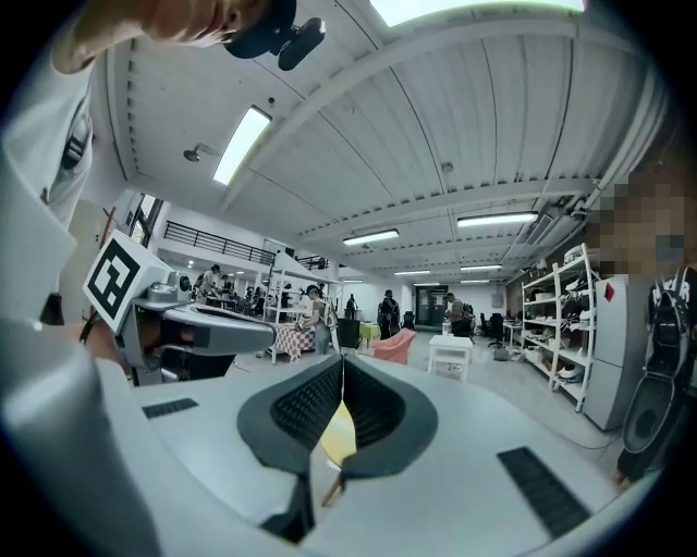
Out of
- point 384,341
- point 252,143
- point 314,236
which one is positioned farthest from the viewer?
point 314,236

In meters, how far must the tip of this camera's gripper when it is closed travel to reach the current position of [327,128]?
1.942

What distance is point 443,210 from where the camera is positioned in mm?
2453

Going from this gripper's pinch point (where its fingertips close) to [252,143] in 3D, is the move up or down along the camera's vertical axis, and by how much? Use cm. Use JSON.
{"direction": "up", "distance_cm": 120.3}

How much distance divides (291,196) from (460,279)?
536.3 cm

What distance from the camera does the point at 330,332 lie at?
2.457 m

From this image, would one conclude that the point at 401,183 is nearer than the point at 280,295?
Yes

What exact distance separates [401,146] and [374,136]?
0.314m

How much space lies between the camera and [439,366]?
10.094 feet

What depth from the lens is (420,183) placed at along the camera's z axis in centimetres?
195.9

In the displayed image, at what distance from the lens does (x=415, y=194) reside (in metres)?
2.197

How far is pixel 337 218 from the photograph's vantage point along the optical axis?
3.148 meters

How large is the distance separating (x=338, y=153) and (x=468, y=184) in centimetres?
176.1

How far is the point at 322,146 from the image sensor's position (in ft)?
5.062

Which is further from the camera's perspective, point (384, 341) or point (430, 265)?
point (430, 265)

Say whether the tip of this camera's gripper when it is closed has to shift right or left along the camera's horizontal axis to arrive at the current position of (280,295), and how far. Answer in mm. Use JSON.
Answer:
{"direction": "left", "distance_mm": 1298}

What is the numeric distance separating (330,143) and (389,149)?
2.105 feet

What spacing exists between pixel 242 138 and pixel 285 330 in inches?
101.12

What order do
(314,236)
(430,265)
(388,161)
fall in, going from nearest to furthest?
(388,161)
(314,236)
(430,265)

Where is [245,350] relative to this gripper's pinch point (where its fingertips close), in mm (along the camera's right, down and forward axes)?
(-86, 17, 23)

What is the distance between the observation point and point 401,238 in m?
3.828

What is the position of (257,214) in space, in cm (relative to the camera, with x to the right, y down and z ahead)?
(-187.3, -125.2, 310.8)

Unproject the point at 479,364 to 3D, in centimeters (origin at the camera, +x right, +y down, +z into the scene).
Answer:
(304.5, 208.3, 288.5)

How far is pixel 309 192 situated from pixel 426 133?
1789mm

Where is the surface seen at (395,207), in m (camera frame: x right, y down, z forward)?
(0.801, -1.098, 2.524)

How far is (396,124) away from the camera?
1.205m

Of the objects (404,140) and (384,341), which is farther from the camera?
(384,341)
